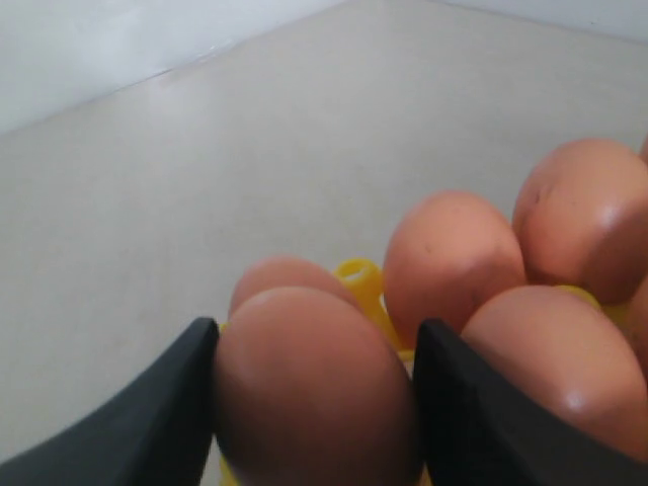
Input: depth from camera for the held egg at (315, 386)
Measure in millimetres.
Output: 88 millimetres
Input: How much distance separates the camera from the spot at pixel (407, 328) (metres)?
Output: 0.159 metres
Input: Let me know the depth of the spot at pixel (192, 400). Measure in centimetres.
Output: 9.4 centimetres
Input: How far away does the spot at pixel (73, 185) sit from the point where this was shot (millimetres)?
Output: 446 millimetres
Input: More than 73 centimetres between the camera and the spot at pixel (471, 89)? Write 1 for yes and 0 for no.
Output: 0
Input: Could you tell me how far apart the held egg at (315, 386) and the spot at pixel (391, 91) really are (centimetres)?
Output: 36.6 centimetres
